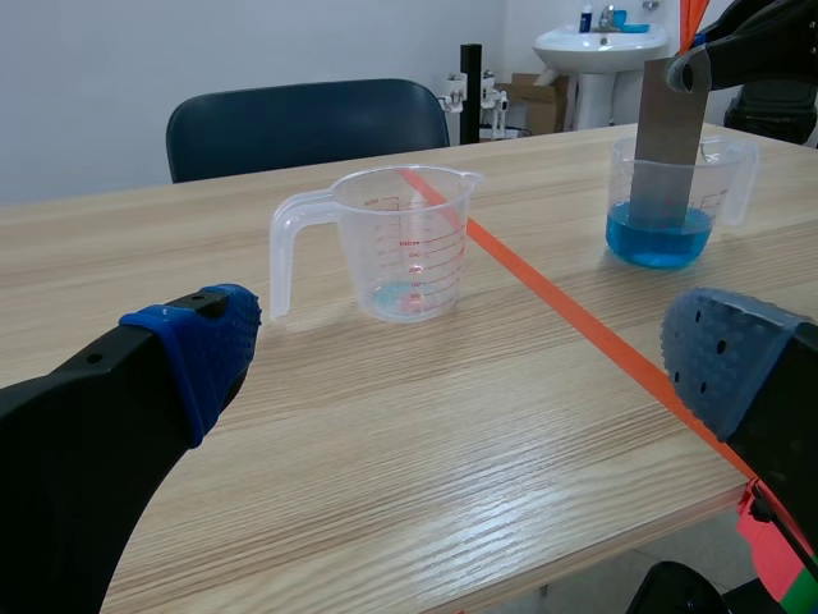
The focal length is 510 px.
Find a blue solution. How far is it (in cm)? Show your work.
Location: (657, 248)
Endpoints: (606, 232), (707, 241)
Size in pixels = sqrt((707 - 606)**2 + (241 - 232)**2) = 101 px
True size ~ 7.5 cm
Distance = focal length * true size / size in pixels = 510 * 7.5 / 101 = 37.9 cm
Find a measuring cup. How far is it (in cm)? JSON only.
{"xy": [401, 216], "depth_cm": 28.8}
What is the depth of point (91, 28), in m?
1.65
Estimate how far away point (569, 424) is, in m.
0.26
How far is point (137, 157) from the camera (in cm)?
190.0
